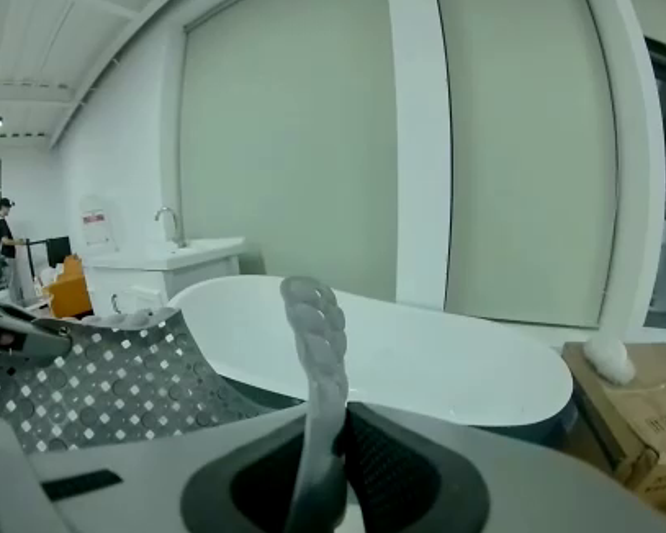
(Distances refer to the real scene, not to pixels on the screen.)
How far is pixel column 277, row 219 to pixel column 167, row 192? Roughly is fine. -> 0.9 metres.
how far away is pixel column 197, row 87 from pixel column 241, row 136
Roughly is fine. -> 0.7 metres.
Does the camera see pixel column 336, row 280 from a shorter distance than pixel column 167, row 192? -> Yes.
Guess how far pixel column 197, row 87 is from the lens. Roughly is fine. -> 1.5 metres.
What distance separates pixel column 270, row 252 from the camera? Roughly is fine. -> 1.5 metres.
